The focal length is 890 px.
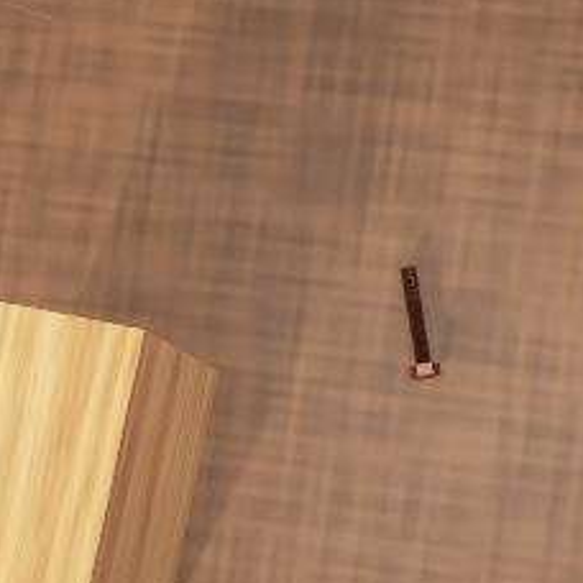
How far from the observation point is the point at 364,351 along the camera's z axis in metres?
0.27

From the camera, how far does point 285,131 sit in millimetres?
291

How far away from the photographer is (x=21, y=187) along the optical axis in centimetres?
30.1

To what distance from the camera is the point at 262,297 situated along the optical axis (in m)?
0.28

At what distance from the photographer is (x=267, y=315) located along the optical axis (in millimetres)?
278

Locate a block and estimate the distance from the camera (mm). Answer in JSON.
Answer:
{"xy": [39, 489], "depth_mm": 208}

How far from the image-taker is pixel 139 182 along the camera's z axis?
0.968 feet

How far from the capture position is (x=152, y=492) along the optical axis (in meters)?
0.23

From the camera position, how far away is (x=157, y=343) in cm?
22.2
